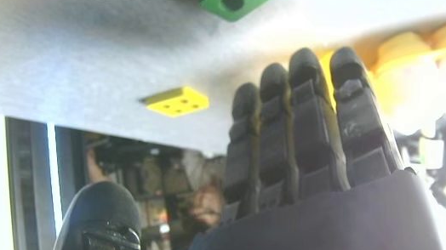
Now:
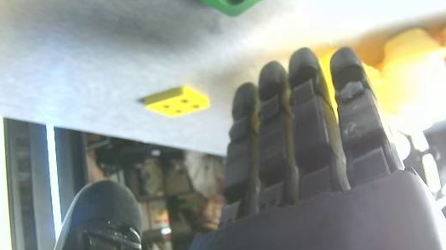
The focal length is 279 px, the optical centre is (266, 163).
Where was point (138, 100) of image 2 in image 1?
[139, 100]
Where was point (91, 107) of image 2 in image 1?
[93, 107]
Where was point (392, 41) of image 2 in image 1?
[386, 44]
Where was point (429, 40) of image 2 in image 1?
[420, 43]
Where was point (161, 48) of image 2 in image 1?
[162, 51]
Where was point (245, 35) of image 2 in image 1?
[243, 38]
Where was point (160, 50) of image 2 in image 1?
[161, 53]
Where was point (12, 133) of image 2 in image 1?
[14, 131]
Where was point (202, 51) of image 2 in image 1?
[201, 53]
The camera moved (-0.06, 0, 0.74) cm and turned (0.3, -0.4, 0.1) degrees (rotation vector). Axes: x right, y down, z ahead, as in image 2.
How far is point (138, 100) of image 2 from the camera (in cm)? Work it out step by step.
Same point in image 1: (139, 100)
Lens distortion: small
Corrected for the turn = (139, 100) rotated by (-0.3, 0.4, -0.1) degrees = (141, 102)
Shift in x = 141 - 138 = 3 px, too small to triangulate
Depth by eye ≈ 23.3 cm
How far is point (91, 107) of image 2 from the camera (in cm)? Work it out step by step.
Same point in image 1: (93, 107)
Lens distortion: small
Corrected for the turn = (93, 107) rotated by (-0.3, 0.4, -0.1) degrees = (96, 109)
Shift in x = 96 - 91 = 5 px, too small to triangulate
Depth by eye ≈ 22.7 cm
